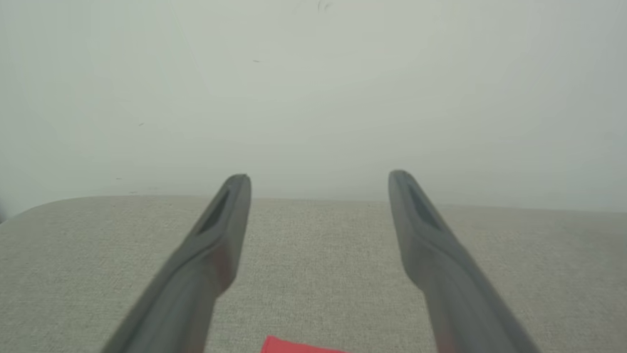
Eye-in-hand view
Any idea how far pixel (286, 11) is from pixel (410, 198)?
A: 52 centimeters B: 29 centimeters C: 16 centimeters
A: 52 centimeters
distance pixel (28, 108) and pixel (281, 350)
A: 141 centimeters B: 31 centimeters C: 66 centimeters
C: 66 centimeters
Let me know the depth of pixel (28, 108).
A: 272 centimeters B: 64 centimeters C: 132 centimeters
B: 64 centimeters
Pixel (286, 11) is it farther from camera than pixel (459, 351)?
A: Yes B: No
A: Yes
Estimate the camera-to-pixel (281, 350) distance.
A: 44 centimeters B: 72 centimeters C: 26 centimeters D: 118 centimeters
C: 26 centimeters
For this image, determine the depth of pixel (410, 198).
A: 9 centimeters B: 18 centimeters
A: 9 centimeters
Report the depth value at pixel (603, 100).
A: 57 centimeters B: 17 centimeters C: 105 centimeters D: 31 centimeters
A: 57 centimeters
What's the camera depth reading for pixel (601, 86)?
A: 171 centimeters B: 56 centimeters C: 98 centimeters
B: 56 centimeters
